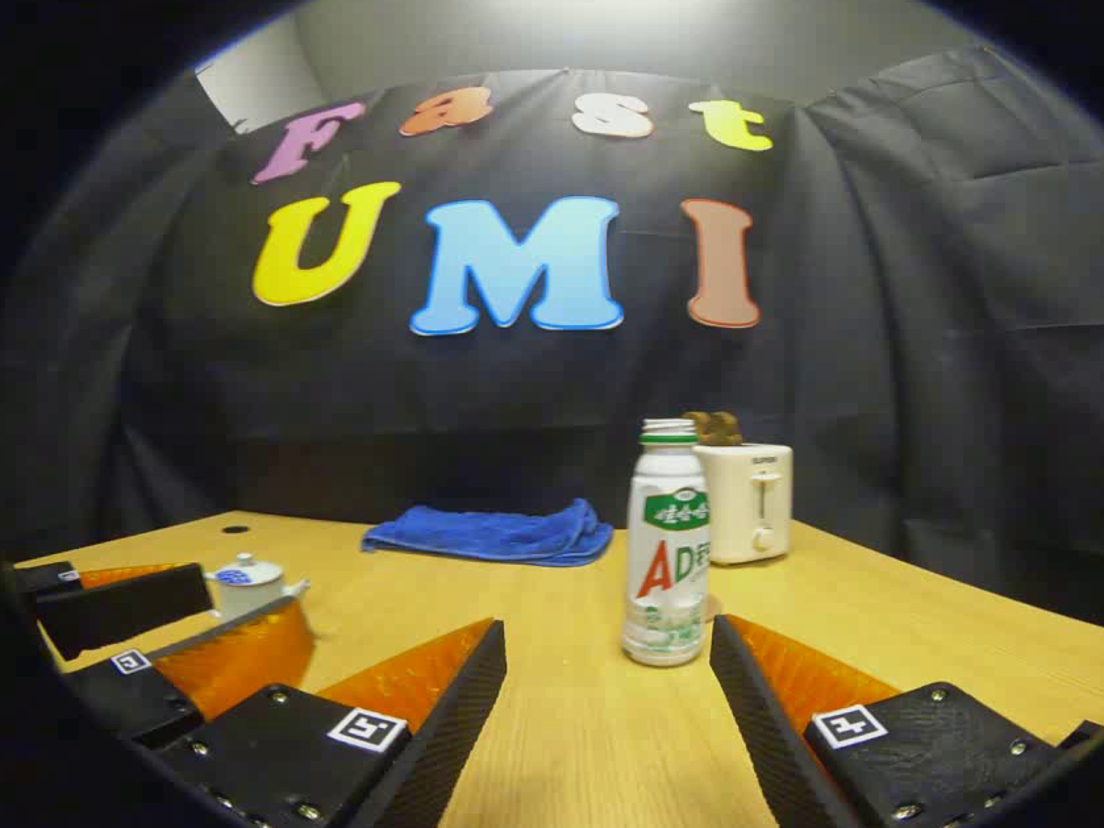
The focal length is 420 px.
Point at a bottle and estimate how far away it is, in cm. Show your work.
Location: (666, 521)
Endpoints: (628, 540), (708, 544)
Size in the image = √((708 − 628)² + (544 − 540)²) = 80 px
True size ≈ 5.2 cm
Distance = focal length × true size / size in the image = 420 × 5.2 / 80 = 27.3 cm
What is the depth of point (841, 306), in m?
0.709
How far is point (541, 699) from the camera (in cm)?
21.9
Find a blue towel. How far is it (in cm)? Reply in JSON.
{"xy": [508, 537], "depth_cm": 52.5}
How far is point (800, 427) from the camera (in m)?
0.737
